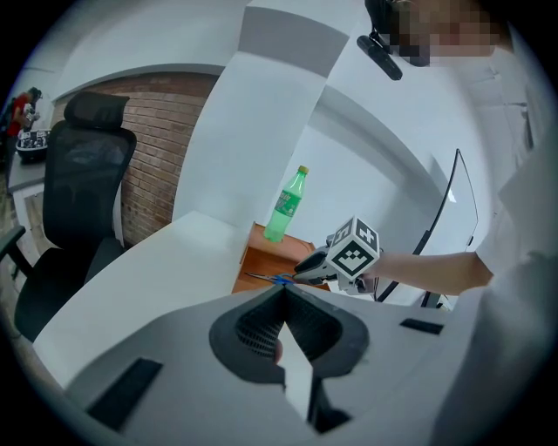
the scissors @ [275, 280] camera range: 33 cm
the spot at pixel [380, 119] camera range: 42 cm
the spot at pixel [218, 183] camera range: 47 cm
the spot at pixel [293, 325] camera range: 9 cm
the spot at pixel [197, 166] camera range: 45 cm
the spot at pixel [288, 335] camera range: 21 cm
